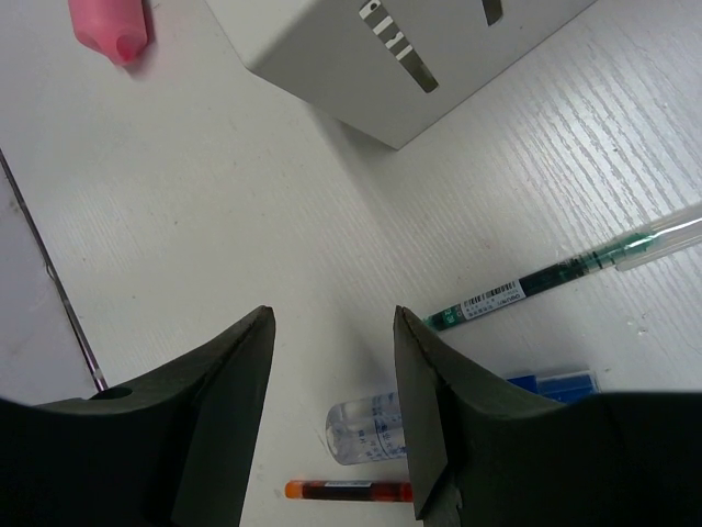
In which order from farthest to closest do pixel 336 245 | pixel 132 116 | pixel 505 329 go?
1. pixel 132 116
2. pixel 336 245
3. pixel 505 329

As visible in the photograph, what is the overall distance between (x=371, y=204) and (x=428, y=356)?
146 mm

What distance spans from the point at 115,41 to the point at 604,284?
12.20 inches

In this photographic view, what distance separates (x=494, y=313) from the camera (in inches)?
8.33

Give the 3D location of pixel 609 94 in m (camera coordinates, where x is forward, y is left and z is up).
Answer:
(0.184, -0.112, 0.076)

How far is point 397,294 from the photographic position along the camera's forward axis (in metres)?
0.231

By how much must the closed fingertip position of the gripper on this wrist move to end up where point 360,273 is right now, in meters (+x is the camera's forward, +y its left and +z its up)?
(0.090, -0.011, 0.014)

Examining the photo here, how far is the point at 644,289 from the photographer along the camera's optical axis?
0.185 m

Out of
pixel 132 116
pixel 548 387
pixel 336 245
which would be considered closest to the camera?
pixel 548 387

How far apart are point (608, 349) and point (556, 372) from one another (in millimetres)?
25

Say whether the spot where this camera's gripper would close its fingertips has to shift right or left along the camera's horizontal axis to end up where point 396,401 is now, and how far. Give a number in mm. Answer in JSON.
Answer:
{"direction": "right", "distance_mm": 29}

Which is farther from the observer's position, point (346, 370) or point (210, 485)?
point (346, 370)

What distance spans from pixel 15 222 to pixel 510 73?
402 millimetres

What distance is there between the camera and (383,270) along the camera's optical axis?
0.234 meters

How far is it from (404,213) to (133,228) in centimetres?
20.4

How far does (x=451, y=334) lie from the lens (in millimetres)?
221

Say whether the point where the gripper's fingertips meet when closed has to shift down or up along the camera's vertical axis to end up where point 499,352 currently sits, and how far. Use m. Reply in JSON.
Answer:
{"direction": "down", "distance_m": 0.024}

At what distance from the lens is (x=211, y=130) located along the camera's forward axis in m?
0.275

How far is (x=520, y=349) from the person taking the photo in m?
0.208

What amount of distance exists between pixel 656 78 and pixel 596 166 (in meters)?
0.040

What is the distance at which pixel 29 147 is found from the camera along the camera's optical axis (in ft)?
1.161

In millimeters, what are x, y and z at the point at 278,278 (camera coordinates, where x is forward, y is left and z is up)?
(262, 45, -5)

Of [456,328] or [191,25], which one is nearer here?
[456,328]

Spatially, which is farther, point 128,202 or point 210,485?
point 128,202

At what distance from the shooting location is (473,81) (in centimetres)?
19.1

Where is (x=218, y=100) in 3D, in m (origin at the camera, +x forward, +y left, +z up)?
(0.271, 0.084, 0.107)

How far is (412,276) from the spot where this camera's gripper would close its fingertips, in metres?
0.088
